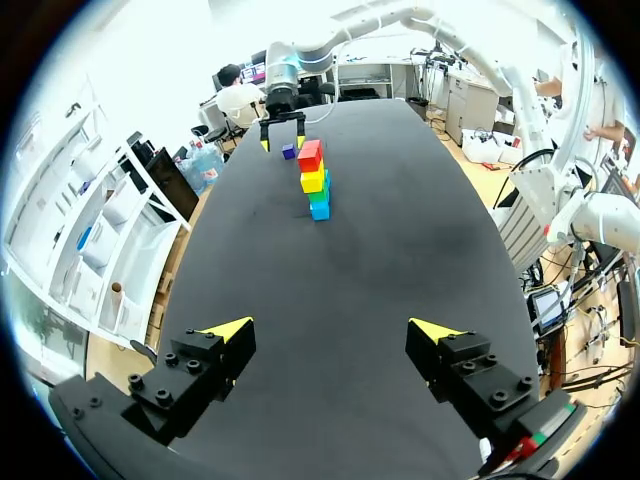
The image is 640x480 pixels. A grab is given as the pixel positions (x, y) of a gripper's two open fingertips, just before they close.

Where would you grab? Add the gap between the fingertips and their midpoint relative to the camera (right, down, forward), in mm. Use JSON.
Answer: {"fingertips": [[297, 170], [326, 166]], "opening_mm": 53, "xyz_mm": [-32, -135, 353]}

